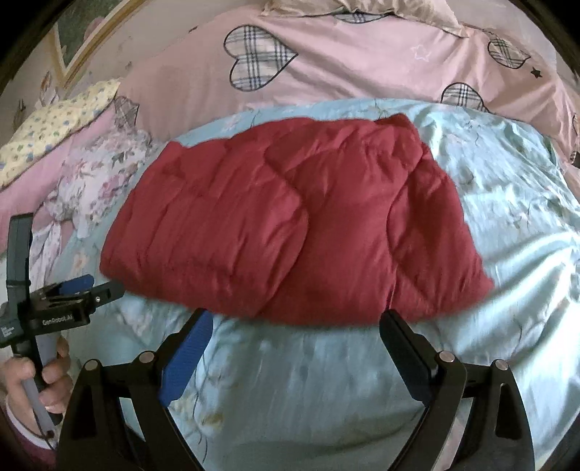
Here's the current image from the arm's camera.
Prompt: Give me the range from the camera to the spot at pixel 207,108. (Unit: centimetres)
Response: 54.1

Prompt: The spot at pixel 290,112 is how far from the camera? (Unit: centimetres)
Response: 50.4

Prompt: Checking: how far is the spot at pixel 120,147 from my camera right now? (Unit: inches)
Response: 21.3

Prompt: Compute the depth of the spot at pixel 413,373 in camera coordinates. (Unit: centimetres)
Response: 6.7

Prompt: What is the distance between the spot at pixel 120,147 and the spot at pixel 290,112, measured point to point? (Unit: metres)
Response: 0.597

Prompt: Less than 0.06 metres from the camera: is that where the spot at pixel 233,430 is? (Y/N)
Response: N

